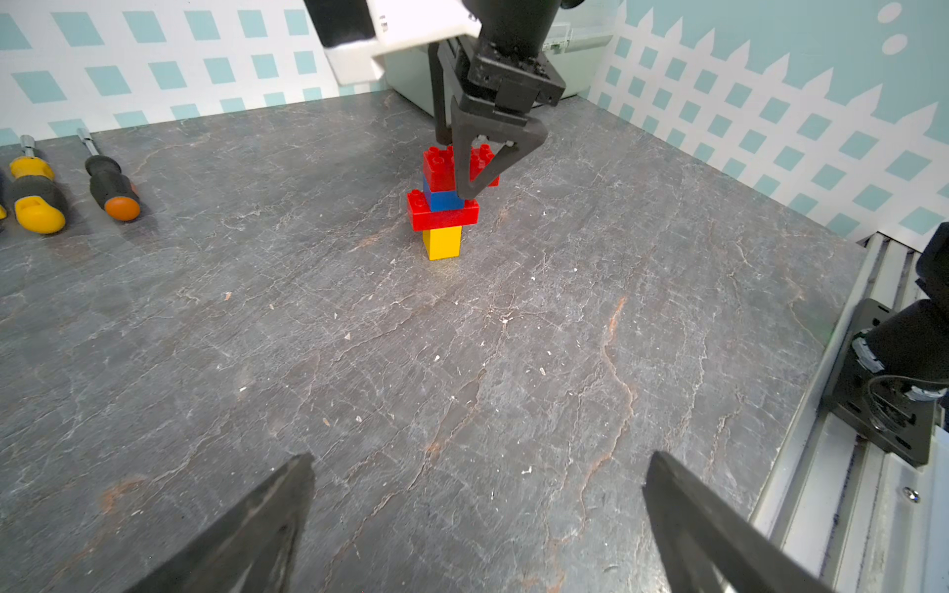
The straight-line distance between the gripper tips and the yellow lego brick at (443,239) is 10.1 inches.
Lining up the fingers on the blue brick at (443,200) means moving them 1.2 inches left and 0.7 inches up.
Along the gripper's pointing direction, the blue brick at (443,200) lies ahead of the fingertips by 9.4 inches.
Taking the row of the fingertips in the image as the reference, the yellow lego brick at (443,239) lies above it.
